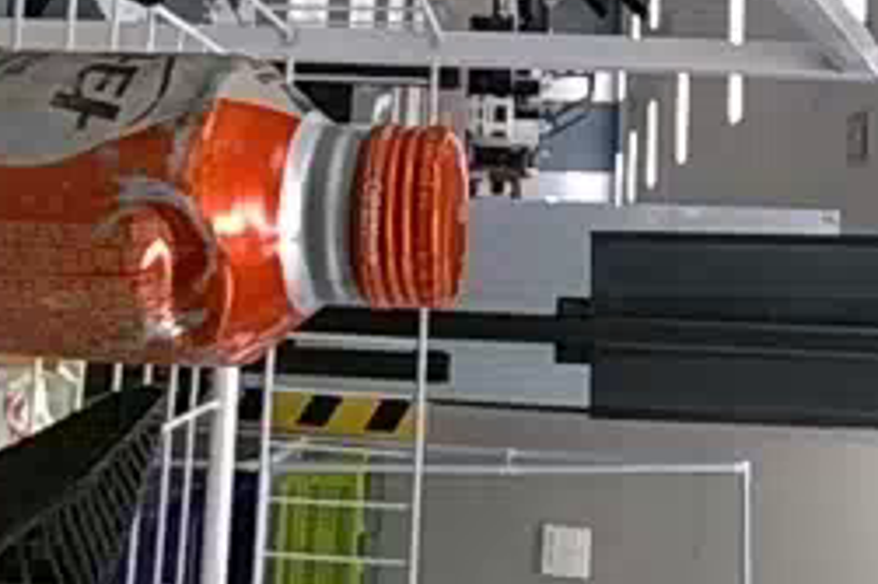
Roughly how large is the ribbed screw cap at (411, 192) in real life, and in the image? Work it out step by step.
Physical size ≈ 3.5 cm
Opposite edges: (411, 127), (411, 305)
Apparent size = 305 − 127 = 178 px
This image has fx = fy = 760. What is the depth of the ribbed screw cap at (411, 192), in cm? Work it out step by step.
Distance = focal length × physical size ÷ apparent size = 760 × 3.5 ÷ 178 = 14.9 cm
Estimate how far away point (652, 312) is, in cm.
131.7
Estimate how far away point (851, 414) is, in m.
1.28
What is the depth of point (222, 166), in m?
0.13
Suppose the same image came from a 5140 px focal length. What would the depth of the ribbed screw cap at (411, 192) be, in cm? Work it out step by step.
Distance = focal length × physical size ÷ apparent size = 5140 × 3.5 ÷ 178 = 101.1 cm
